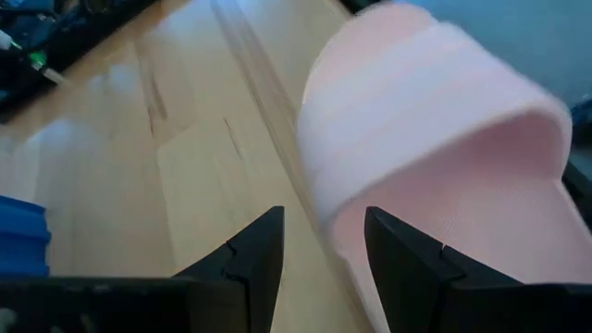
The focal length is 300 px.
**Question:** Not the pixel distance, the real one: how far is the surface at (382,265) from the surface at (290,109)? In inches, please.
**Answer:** ~7.2 inches

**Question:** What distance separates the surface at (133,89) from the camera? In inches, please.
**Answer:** ~13.4 inches

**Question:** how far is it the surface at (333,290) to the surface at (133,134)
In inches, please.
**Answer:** ~9.9 inches

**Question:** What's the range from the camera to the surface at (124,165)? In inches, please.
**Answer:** ~11.4 inches

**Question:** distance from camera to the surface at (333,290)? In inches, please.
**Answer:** ~7.0 inches

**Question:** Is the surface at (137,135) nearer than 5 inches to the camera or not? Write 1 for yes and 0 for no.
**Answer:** 0

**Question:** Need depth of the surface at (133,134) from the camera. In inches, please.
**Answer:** ~12.0 inches

